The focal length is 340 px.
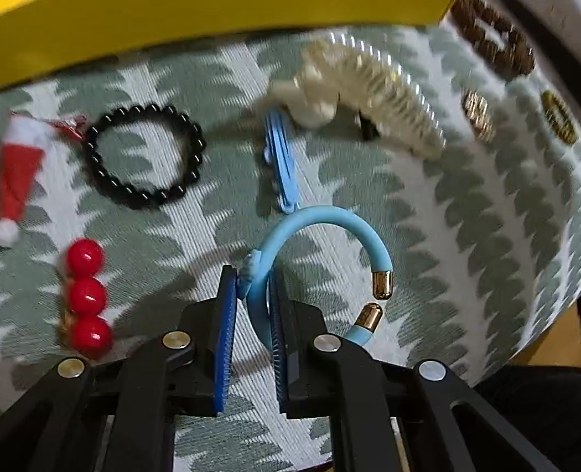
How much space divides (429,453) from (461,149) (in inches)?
7.71

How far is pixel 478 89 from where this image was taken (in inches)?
8.42

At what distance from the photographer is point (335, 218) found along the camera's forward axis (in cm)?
13.5

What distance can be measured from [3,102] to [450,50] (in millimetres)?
316

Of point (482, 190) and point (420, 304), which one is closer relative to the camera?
point (420, 304)

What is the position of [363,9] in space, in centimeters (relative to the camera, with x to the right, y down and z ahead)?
(5.1, -14.0, 17.8)

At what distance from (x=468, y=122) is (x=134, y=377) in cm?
23.9

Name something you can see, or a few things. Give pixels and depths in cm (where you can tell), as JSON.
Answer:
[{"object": "blue clip", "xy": [281, 163], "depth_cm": 16.7}, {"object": "Santa hat clip", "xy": [20, 174], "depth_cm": 12.8}, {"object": "light blue bangle", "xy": [324, 252]}, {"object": "pearl comb", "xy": [368, 97], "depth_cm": 15.6}, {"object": "red bead clip", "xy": [87, 299], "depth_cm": 12.4}, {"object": "black bead bracelet", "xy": [144, 157]}]

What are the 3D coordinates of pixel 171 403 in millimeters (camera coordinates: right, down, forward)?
(-24, 37, 65)

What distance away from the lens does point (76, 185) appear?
0.491 feet

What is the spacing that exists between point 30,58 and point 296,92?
15.3 centimetres

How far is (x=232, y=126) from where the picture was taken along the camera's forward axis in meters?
0.18

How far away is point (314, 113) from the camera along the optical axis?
0.538 feet

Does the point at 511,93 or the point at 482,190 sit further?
the point at 511,93

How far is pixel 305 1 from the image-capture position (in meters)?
0.16

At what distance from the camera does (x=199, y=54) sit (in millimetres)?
180

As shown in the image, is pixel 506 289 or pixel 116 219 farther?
pixel 506 289

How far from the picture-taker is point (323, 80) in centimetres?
15.1
